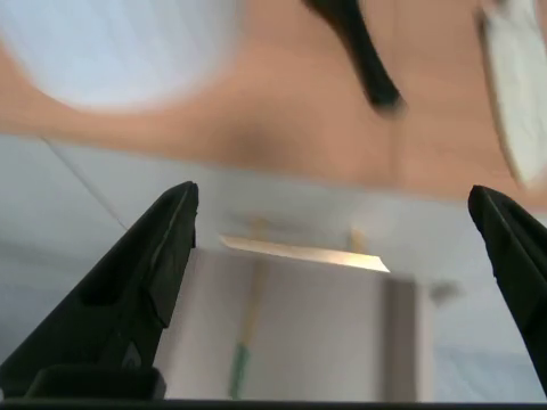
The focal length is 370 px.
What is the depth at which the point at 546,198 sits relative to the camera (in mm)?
220

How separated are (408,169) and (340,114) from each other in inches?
2.34

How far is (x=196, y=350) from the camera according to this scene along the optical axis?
524mm

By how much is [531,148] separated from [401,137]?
0.087 m

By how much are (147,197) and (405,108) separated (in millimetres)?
196

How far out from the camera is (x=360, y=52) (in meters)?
0.256

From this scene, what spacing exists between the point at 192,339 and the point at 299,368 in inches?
6.06

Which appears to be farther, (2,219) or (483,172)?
(2,219)

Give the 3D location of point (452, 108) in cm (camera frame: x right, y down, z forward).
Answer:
(13.0, -7.0, 25.8)

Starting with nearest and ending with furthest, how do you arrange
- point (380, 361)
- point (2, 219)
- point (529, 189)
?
point (529, 189), point (2, 219), point (380, 361)

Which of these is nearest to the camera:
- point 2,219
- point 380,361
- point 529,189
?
point 529,189

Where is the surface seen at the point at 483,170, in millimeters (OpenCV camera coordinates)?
(138, -23, 232)

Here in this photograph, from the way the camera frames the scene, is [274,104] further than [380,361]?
No

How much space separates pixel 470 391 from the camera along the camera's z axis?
2.782 feet

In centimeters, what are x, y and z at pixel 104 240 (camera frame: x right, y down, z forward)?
(-16.0, 3.4, 37.0)

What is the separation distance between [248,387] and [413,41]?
0.467m

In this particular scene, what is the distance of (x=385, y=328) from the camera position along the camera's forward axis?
0.523m

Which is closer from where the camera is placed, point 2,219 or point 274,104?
point 274,104

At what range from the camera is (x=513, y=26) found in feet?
0.946

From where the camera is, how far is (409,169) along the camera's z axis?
23.1cm

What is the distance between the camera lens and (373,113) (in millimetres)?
251

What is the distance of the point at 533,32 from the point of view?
0.931 feet

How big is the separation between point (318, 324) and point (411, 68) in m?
0.382
